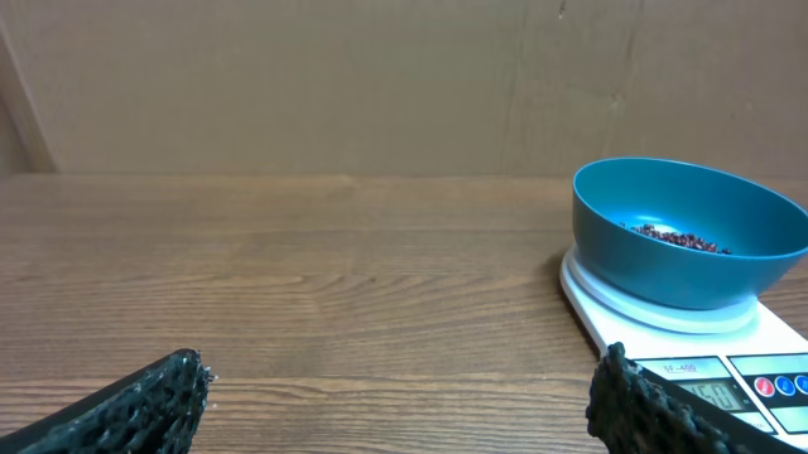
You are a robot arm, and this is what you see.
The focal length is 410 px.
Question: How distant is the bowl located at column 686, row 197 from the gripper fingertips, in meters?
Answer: 0.402 meters

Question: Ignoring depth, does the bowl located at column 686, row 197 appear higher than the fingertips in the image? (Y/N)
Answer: Y

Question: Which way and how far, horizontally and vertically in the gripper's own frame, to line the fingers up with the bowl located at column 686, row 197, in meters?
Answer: right: 0.267 meters, down: 0.072 meters

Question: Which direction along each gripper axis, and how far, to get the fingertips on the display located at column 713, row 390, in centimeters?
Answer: right: 20.5 centimeters, down: 14.3 centimeters, forward: 12.5 centimeters

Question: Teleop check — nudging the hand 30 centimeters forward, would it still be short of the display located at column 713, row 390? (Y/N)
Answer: N

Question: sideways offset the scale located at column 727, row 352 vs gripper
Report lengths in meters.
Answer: right: 0.233 meters

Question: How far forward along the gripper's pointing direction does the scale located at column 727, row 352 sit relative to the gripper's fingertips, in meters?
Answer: 0.153 meters

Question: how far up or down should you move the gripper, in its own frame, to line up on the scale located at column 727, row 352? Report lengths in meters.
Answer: down: 0.137 meters

